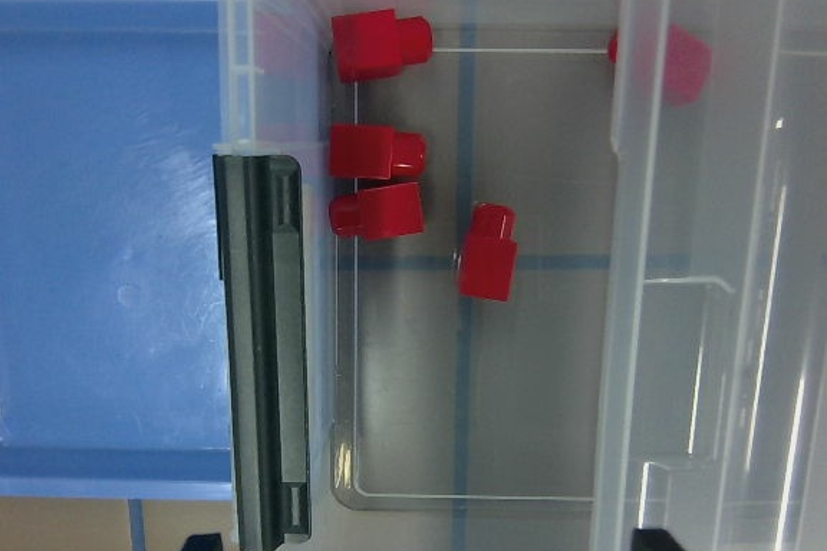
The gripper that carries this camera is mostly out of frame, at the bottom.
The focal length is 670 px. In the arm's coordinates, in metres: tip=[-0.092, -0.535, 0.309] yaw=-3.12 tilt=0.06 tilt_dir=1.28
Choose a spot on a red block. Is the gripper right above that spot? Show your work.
Red block: at (375, 42)
Where the gripper would land: (400, 316)
Offset right in the image ≈ -0.013 m
Offset up in the image ≈ 0.168 m
Image right, in the arm's axes = (cos(yaw), sin(yaw)) = (cos(-3.12), sin(-3.12)) = (-1.000, -0.022)
Image up, in the arm's axes = (-sin(yaw), cos(yaw)) = (0.022, -1.000)
Move = offset right · image right + offset up · image up = -0.013 · (-1.000, -0.022) + 0.168 · (0.022, -1.000) = (0.017, -0.168) m
Goal = tip + move = (-0.092, -0.535) + (0.017, -0.168) = (-0.075, -0.703) m
Distance to move = √(0.017² + (-0.168)²) = 0.169 m
Lined up (within 0.02 m)? 0.169 ≥ 0.02, so no
